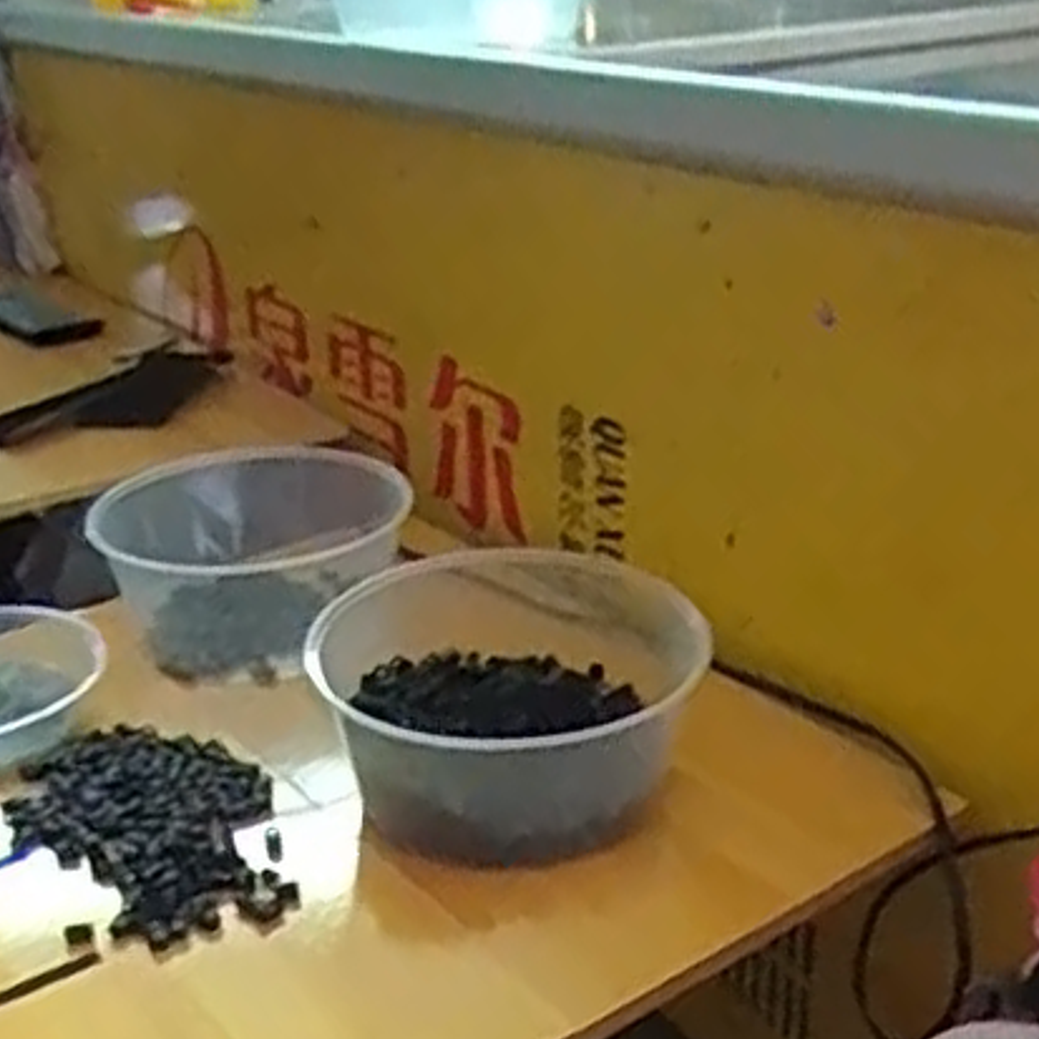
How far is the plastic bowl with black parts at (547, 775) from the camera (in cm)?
90.7
